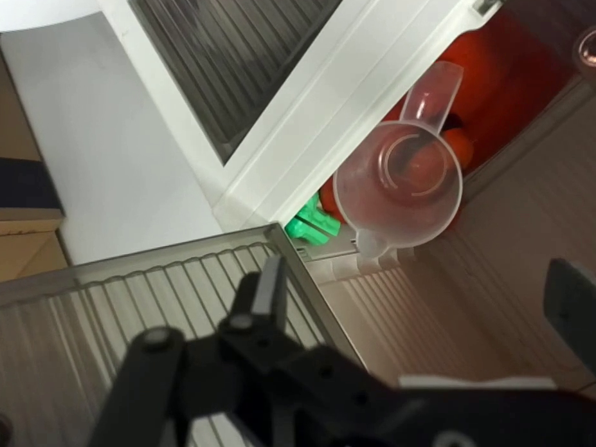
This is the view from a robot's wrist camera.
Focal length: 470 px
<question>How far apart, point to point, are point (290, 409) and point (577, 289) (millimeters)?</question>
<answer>95 millimeters</answer>
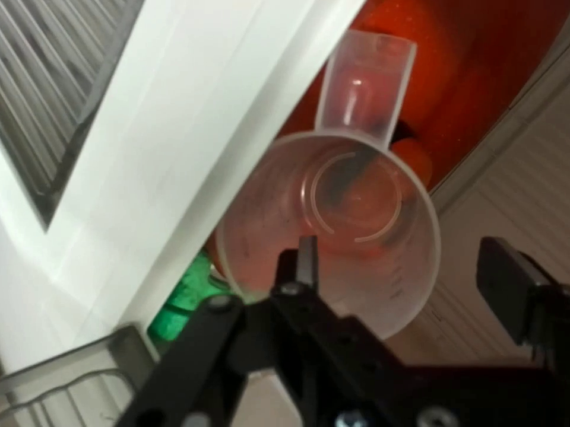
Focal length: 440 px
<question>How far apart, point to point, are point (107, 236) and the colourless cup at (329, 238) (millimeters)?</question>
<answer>111 millimeters</answer>
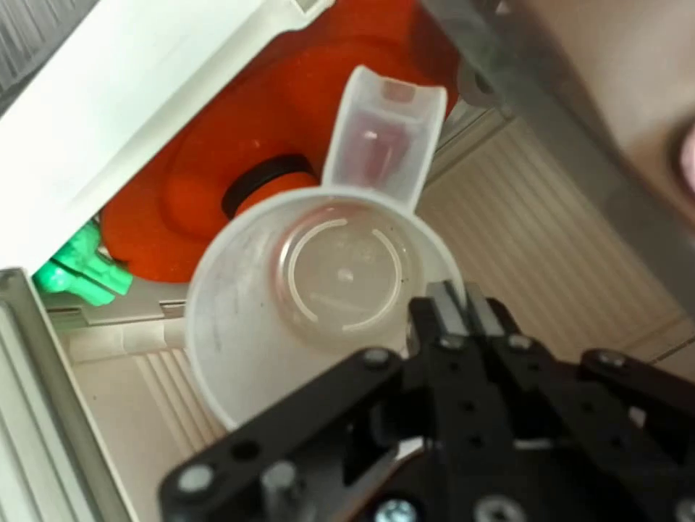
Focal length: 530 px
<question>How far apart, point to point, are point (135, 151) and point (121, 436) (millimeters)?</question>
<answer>162 millimeters</answer>
